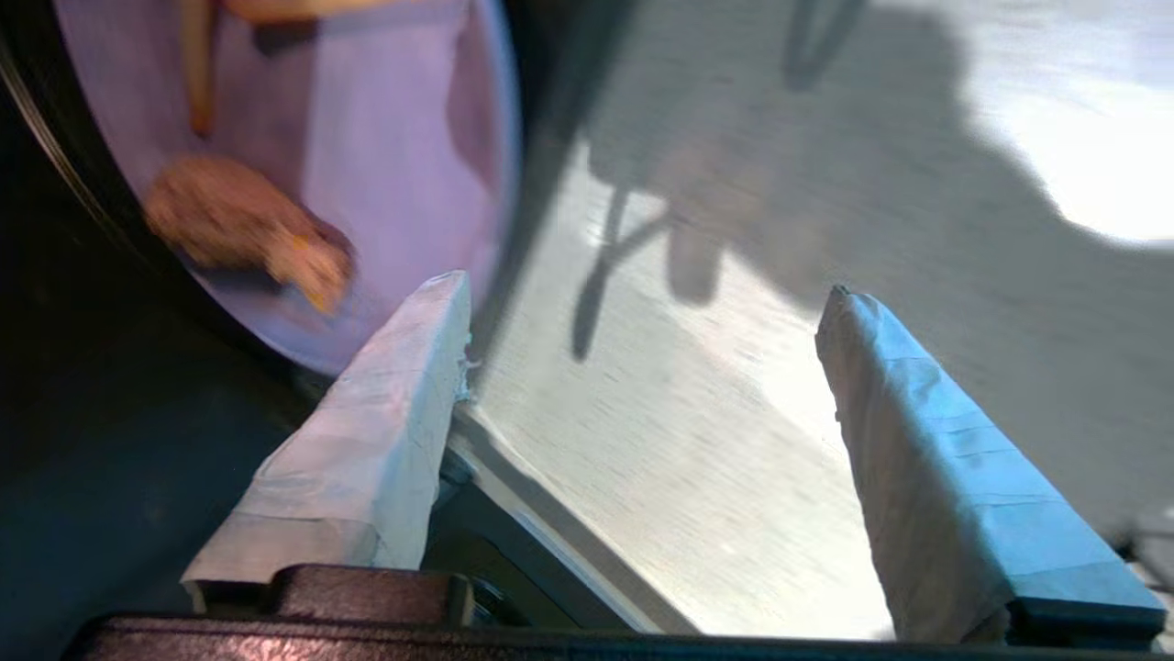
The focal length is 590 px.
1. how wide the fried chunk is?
1.5 inches
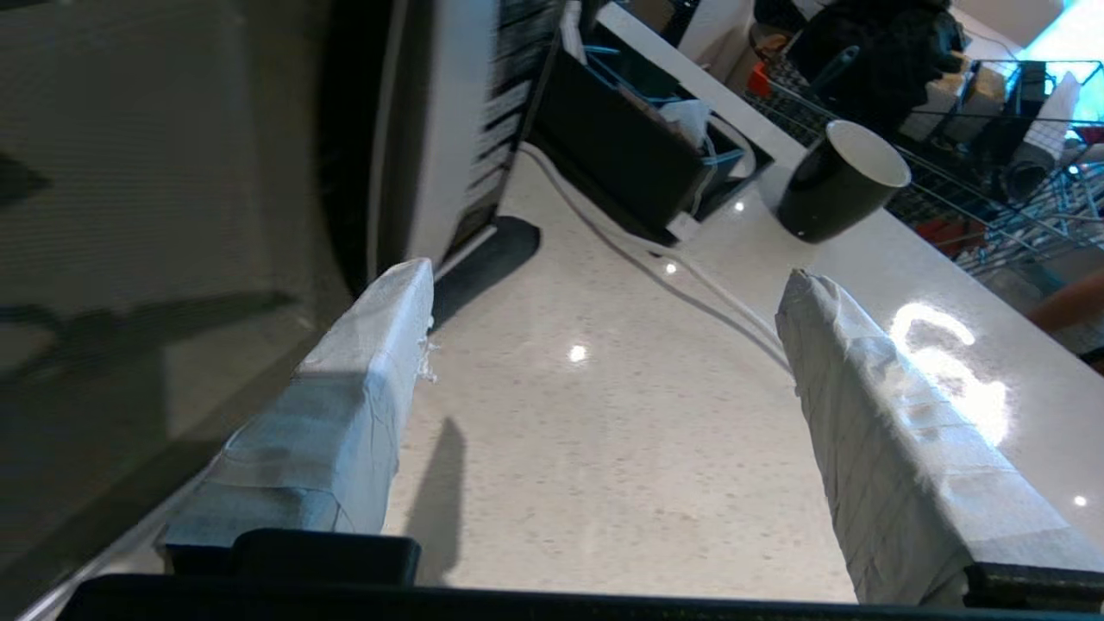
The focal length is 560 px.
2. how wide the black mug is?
3.4 inches
